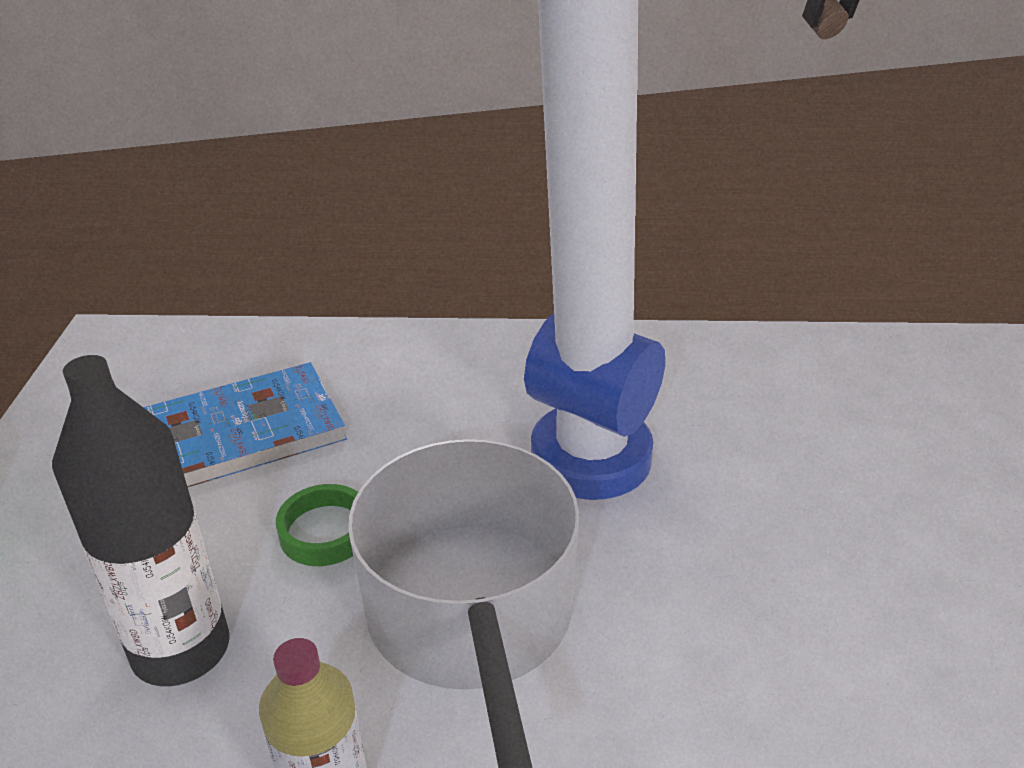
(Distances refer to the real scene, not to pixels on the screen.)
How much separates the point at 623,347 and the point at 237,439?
0.444 metres

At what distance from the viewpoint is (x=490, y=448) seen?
93.1 cm

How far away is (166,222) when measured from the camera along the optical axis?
10.306 ft

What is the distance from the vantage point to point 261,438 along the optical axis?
1.083 metres

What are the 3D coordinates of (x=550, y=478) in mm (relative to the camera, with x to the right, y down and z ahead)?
(36, 87, 905)

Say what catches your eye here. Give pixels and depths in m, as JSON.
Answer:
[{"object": "pot", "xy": [468, 550], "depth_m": 0.968}, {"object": "book", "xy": [250, 423], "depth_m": 1.104}]

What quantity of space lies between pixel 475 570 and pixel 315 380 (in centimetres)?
35.0

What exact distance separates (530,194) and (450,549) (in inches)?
95.86

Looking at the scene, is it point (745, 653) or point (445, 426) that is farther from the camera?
point (445, 426)

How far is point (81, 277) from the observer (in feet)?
9.423

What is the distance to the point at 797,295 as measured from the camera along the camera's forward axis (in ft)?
8.994

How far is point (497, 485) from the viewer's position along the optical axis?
0.956 metres

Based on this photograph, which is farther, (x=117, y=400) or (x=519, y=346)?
(x=519, y=346)

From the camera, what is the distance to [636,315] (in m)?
2.671

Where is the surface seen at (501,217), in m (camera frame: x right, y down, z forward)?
(-0.034, -0.533, 3.138)

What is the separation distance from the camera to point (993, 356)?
1224 millimetres

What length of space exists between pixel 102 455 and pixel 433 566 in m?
0.352
